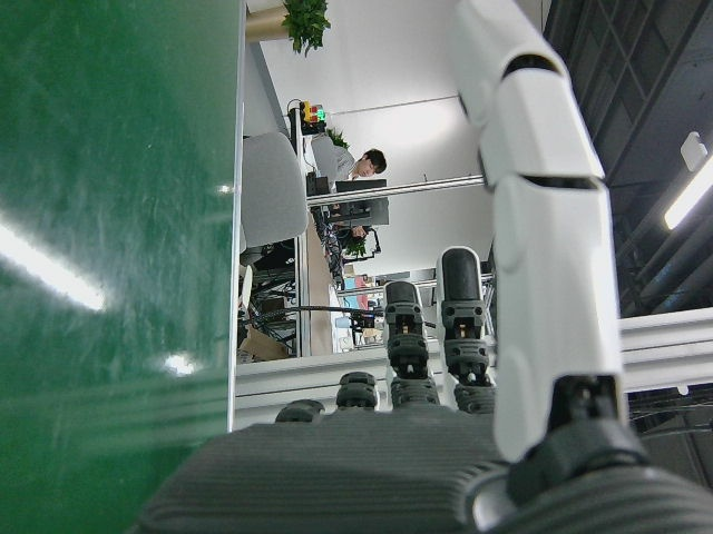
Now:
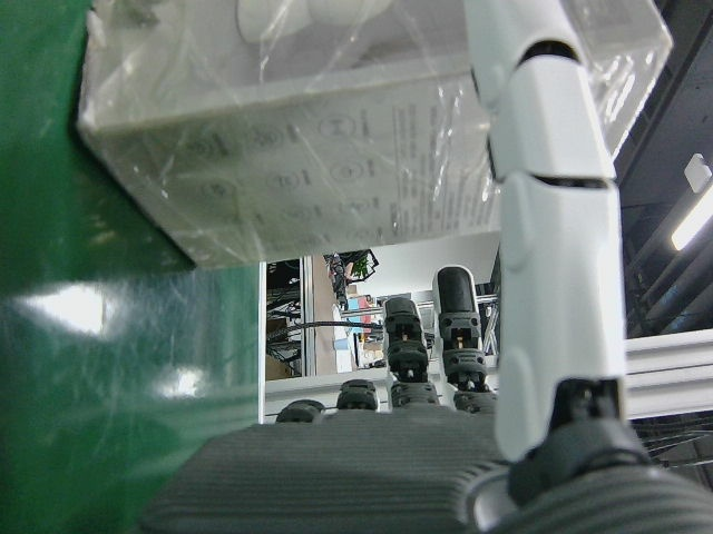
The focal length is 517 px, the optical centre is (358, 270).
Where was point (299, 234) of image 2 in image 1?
moved
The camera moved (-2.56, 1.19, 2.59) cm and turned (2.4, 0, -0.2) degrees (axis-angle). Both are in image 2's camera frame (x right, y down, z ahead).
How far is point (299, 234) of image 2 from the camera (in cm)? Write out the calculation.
Match in image 1: it moved, so can't triangulate
Depth ~ 18.7 cm
